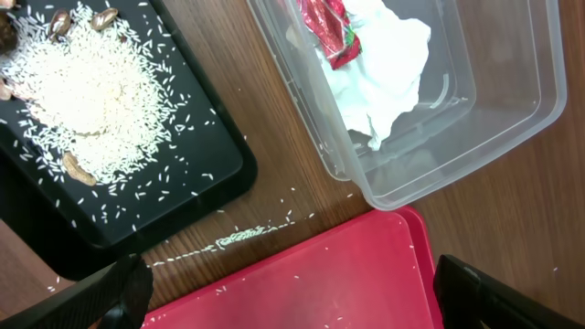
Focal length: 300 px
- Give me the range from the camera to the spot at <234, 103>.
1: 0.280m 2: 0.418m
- 1
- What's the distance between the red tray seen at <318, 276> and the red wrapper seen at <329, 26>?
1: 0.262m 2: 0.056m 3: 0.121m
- 1
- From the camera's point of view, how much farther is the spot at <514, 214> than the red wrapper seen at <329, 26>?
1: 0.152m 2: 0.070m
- 1
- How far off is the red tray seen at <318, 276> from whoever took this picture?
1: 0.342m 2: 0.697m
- 1
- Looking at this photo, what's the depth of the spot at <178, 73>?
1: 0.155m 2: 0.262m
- 2
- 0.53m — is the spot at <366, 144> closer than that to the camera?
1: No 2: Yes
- 2
